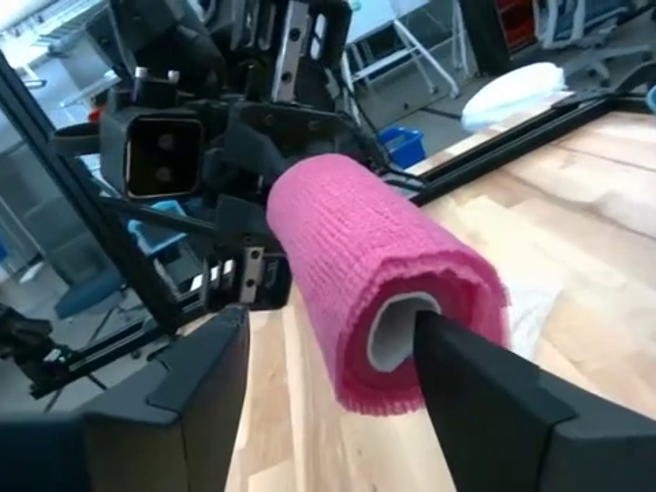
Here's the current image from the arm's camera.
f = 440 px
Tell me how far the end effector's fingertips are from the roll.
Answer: 0.9 inches away.
